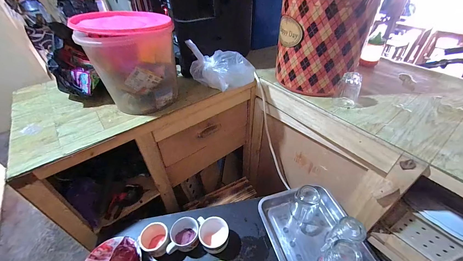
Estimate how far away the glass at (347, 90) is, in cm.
64.1
